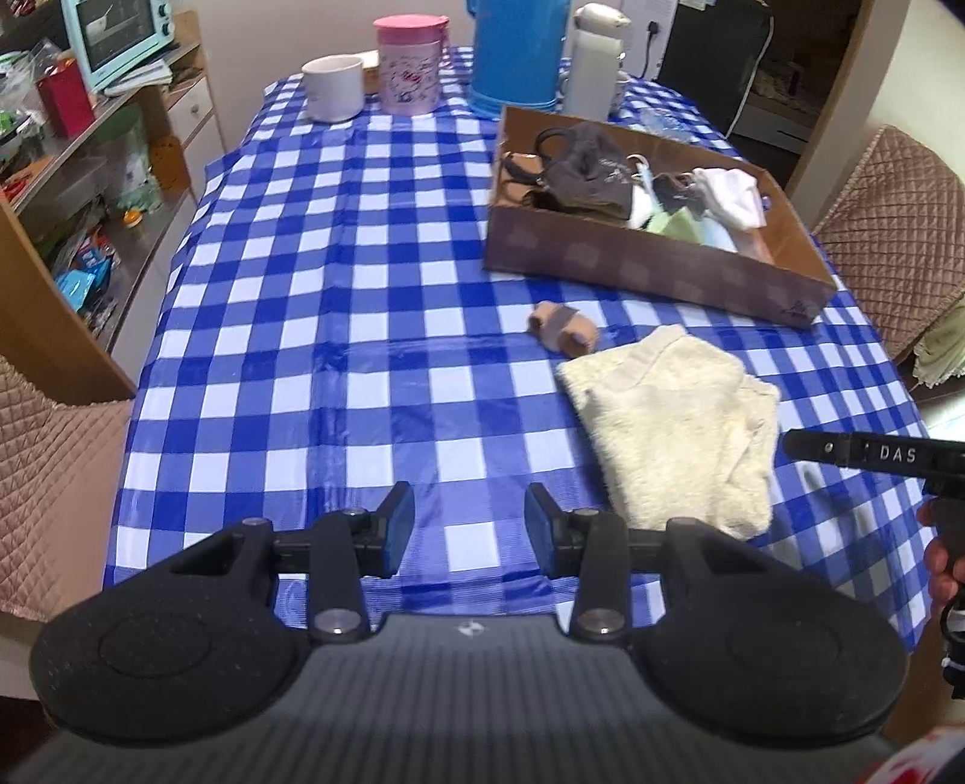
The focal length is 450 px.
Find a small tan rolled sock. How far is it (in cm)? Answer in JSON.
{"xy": [564, 328], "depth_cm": 30.6}
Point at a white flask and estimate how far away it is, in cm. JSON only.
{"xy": [596, 61], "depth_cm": 46.1}
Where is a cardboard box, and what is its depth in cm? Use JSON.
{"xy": [652, 271], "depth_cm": 33.9}
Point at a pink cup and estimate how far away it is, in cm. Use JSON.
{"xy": [410, 63], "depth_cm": 46.9}
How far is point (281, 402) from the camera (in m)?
0.285
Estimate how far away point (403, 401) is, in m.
0.293
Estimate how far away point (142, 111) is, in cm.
72.1
